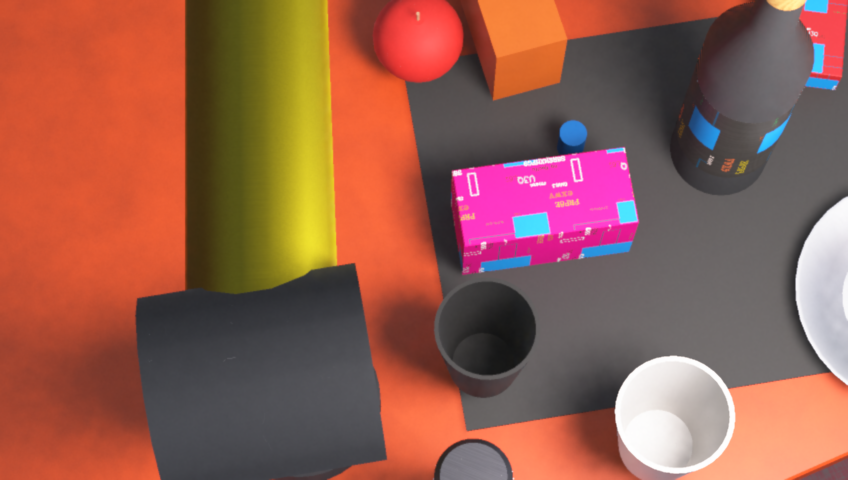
Looking through the camera, the box located at (543, 210) is about 4.4 feet away.
The cylinder located at (571, 138) lies at roughly 4.6 feet from the camera.
The camera's distance to the cup located at (486, 334) comes out to 4.6 feet.
Point (380, 35) is at a depth of 4.7 feet.
The photo places point (526, 324) at a depth of 4.3 feet.
Judging by eye, point (509, 321) is 4.4 feet from the camera.
The vector from the cup located at (486, 334) to the box located at (543, 210) has a length of 0.4 feet.
The photo places point (400, 114) at a depth of 4.8 feet.
